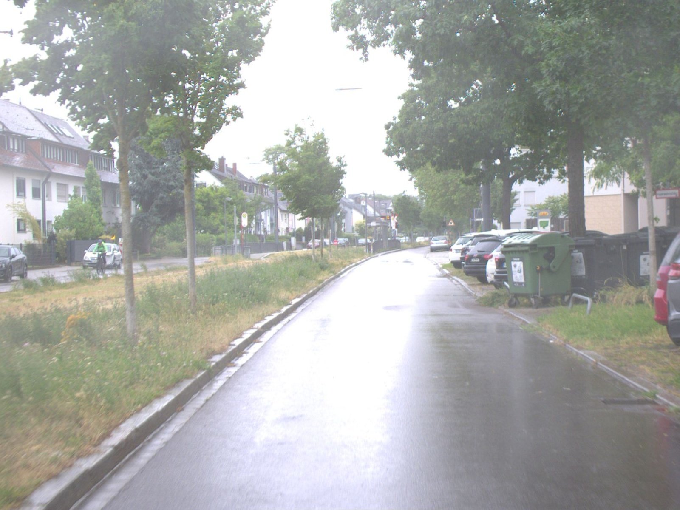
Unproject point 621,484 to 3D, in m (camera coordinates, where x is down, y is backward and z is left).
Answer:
(1.39, -8.88, -1.72)

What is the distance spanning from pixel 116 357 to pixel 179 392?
4.55 ft

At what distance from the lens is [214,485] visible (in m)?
8.74

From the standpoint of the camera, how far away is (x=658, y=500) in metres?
8.14

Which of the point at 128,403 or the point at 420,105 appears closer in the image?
the point at 128,403

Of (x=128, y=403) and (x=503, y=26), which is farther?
(x=503, y=26)

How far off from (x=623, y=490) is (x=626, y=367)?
7685 mm

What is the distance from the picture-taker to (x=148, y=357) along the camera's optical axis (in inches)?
575

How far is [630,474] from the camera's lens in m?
9.03

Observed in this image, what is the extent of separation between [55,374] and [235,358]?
16.4 ft

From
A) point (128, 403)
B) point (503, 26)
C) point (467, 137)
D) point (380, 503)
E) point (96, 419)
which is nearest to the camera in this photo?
point (380, 503)

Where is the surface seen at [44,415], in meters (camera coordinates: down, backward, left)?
(1.14, -10.44, 2.11)

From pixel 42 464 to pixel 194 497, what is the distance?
1.03 metres

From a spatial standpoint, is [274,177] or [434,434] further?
[274,177]

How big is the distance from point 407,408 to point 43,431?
3768 mm

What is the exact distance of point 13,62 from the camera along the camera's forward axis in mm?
17654

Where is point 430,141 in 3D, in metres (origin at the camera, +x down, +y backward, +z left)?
(-4.34, -56.19, -3.49)

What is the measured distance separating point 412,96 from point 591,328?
39.2 metres

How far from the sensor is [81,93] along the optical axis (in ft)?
57.2

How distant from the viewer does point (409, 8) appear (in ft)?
95.1

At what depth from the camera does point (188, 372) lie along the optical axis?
14.0 m

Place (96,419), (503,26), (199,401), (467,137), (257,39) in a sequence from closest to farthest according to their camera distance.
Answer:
(96,419) < (199,401) < (257,39) < (503,26) < (467,137)

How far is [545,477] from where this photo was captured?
30.1ft
